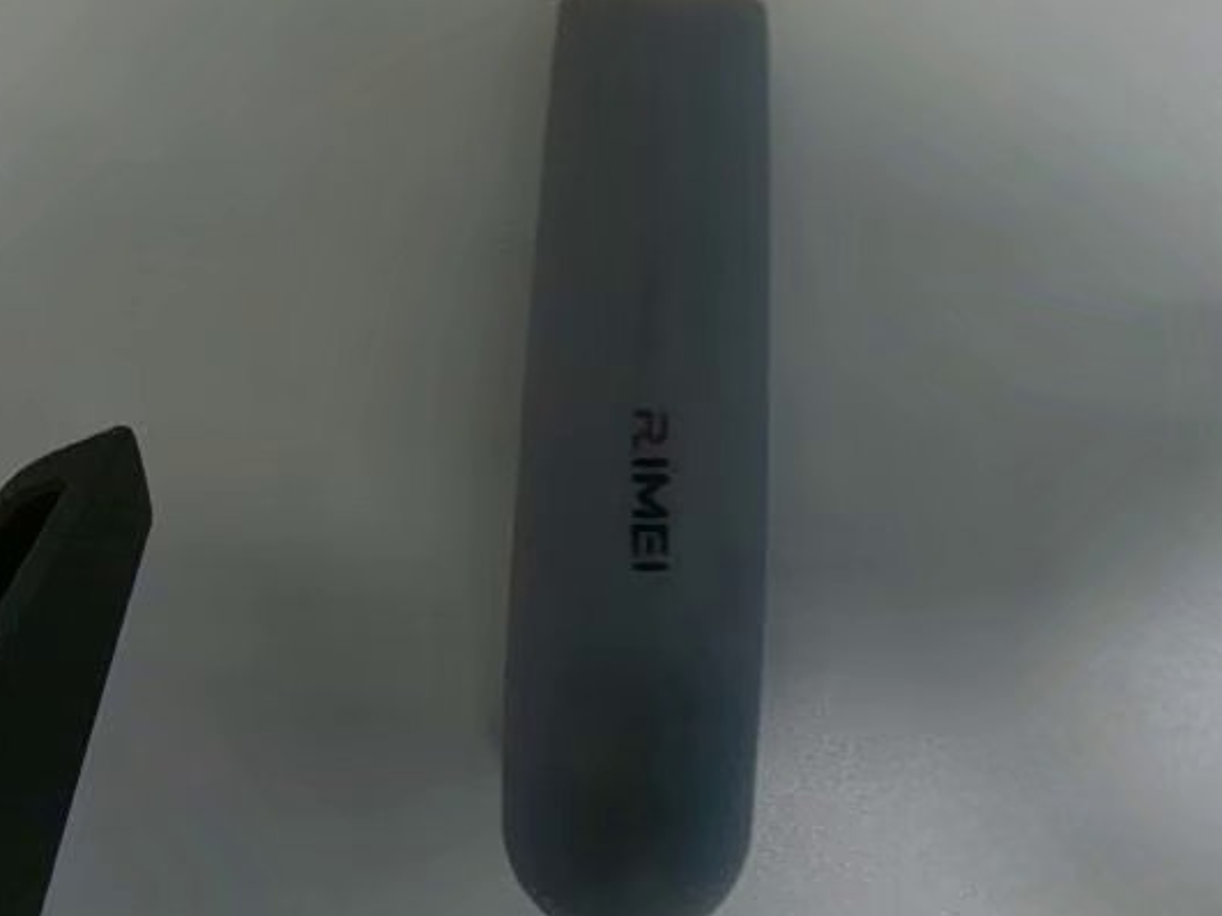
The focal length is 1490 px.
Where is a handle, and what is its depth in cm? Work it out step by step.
Pixel: (638, 489)
Edge pixels: (520, 459), (764, 470)
Size in pixels = √((764 - 520)² + (470 - 459)²) = 244 px
True size ≈ 2.0 cm
Depth = focal length · true size / size in pixels = 1490 · 2.0 / 244 = 12.2 cm
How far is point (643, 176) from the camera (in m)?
0.121
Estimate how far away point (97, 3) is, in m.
0.154
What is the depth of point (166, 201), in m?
0.157
